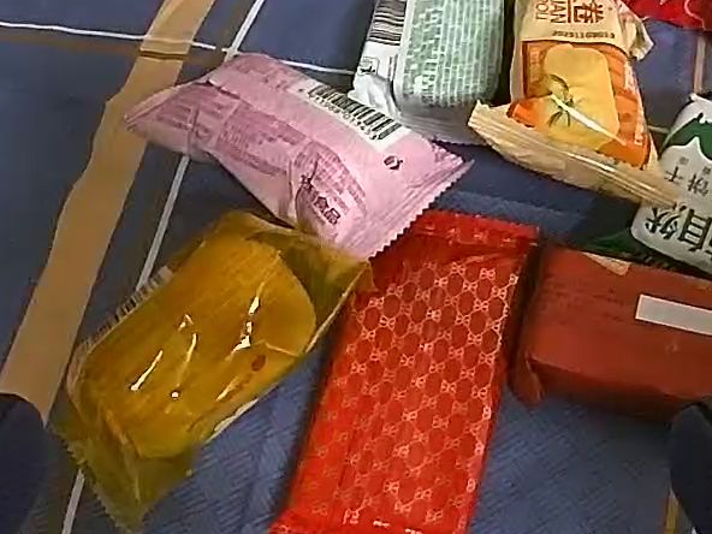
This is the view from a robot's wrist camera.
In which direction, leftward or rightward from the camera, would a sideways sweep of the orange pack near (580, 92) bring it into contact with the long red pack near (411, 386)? leftward
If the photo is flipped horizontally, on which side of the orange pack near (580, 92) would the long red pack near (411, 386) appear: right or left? right
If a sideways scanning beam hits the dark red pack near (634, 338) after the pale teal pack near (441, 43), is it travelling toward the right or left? right
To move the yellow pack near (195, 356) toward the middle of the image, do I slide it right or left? right
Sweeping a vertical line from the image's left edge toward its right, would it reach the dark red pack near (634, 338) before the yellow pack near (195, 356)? no
